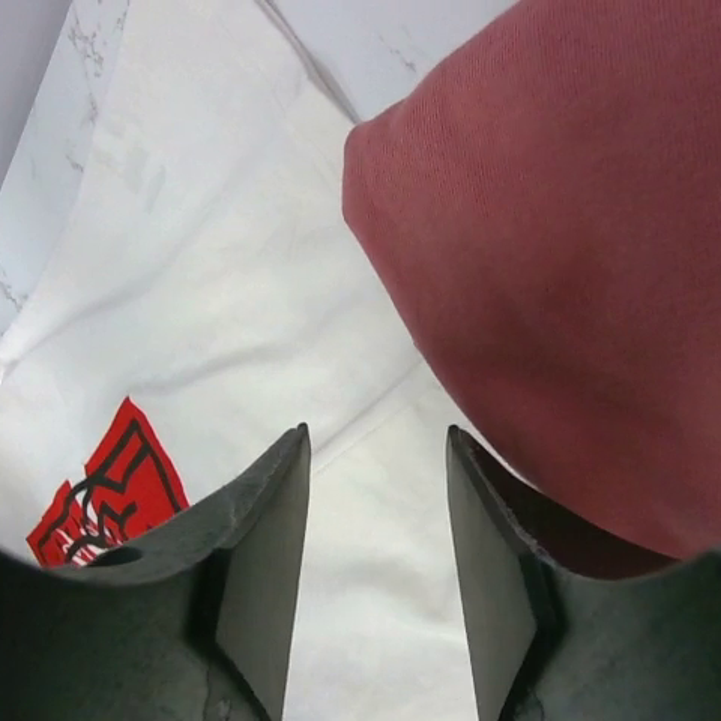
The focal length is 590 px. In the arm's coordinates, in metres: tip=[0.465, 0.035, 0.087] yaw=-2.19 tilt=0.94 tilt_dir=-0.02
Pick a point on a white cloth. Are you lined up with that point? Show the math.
White cloth: pixel (209, 293)
Going straight down, the gripper lands at: (506, 398)
Error right in the picture ≈ -0.163 m
Error up in the picture ≈ 0.036 m
Picture right, in the arm's axes = (cos(yaw), sin(yaw)) = (cos(-2.19), sin(-2.19)) = (-0.580, -0.814)
Picture up, in the arm's axes = (-sin(yaw), cos(yaw)) = (0.814, -0.580)
Move = error right × picture right + error up × picture up = -0.163 × (-0.580, -0.814) + 0.036 × (0.814, -0.580) = (0.124, 0.112) m
Target = tip + move = (0.465, 0.035) + (0.124, 0.112) = (0.589, 0.147) m
Length of the move = √(0.124² + 0.112²) = 0.167 m
Lined up (within 0.02 m)? 0.167 ≥ 0.02, so no
